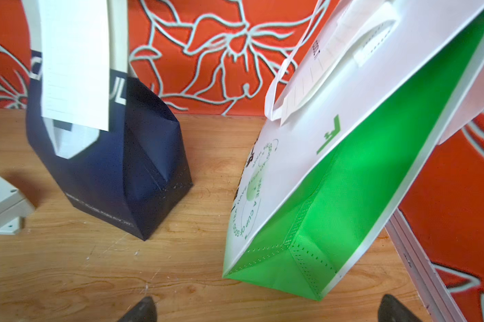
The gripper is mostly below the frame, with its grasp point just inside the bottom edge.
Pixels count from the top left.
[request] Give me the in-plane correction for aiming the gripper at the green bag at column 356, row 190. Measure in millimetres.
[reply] 63 right, then 5 up
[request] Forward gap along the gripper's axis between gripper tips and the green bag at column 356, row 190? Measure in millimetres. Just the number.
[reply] 83
